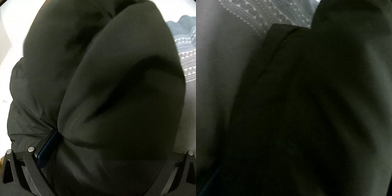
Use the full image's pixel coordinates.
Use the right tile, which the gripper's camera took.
From the camera, how far is the spot at (213,177), in inches? Answer: about 2.7 inches
I want to know how far the spot at (239,29) is from the camera. (Unit: inches) Answer: about 3.6 inches
What distance is the spot at (276,30) from the camera at, in inches? Answer: about 4.2 inches
Need depth of the spot at (233,80) from the camera. (Unit: inches) Answer: about 3.5 inches
Range to the spot at (206,191), in inches? Answer: about 2.4 inches
The spot at (199,88) is how far from the camera, in inches? Answer: about 2.9 inches
How far is the spot at (273,29) from me, looking through this camera, in inches? Answer: about 4.2 inches
